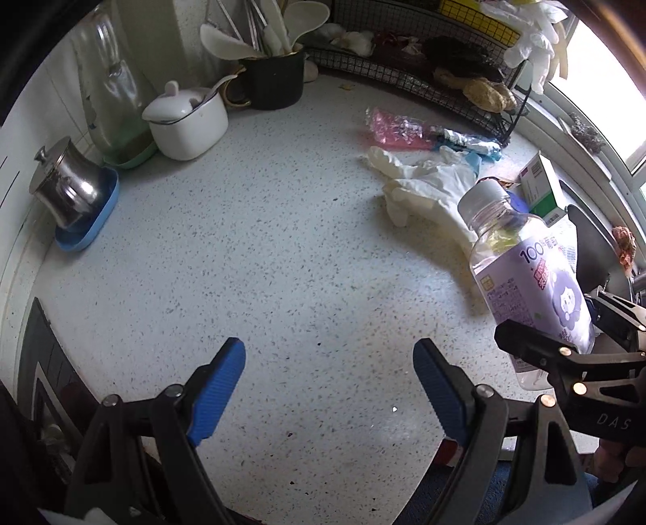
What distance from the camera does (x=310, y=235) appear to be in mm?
221

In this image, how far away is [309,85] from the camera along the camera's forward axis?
0.323 metres

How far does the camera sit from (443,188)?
20.6 cm

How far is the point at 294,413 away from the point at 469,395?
141 mm

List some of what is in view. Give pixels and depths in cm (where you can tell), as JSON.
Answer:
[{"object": "blue dish", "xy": [86, 237]}, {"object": "utensil mug", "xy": [275, 77], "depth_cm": 24.3}, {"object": "white sugar bowl", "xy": [186, 125], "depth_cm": 19.9}, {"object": "wire rack", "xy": [444, 73]}]

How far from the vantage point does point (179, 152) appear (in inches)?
8.86

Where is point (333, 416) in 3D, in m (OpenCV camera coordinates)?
(0.005, 0.113, 0.167)

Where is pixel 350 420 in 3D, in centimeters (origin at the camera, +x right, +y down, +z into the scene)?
(1.8, 11.7, 16.7)

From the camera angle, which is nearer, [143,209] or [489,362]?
[489,362]

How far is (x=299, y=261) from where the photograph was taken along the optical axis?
21.1 centimetres

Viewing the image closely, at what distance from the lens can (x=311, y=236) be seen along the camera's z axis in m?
0.221

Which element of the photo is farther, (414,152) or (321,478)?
(414,152)

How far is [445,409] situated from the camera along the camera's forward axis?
72 millimetres

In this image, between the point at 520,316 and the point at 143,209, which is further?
the point at 143,209

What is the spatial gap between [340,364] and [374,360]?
0.090ft

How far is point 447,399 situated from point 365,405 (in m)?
0.117

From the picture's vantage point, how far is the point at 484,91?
224 mm

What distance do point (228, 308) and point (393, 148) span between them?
0.867ft
